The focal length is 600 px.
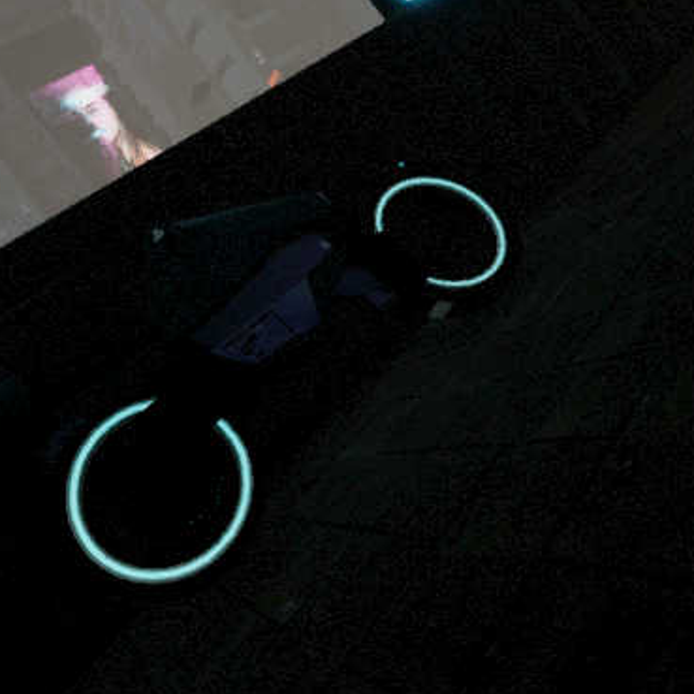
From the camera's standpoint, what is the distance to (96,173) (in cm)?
7407

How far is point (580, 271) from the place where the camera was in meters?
3.00

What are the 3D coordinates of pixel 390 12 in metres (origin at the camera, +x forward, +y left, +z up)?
(5.02, -0.37, 2.91)

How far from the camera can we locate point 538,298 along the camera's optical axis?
10.1ft

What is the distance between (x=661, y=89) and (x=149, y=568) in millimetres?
6105

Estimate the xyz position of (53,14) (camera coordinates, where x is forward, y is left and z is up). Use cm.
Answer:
(5323, 2822, 3204)

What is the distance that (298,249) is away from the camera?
3286 millimetres

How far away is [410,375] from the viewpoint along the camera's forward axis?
11.3 ft

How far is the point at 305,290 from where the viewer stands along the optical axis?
3101mm

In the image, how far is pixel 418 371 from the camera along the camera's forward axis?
11.2 ft

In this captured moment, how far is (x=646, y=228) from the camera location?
289 centimetres

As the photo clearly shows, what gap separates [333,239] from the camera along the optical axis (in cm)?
403

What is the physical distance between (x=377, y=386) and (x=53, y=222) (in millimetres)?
2155

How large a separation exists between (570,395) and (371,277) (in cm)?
158

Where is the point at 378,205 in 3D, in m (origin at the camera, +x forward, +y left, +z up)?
(3.60, -0.18, 0.86)

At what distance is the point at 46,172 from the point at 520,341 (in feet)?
209
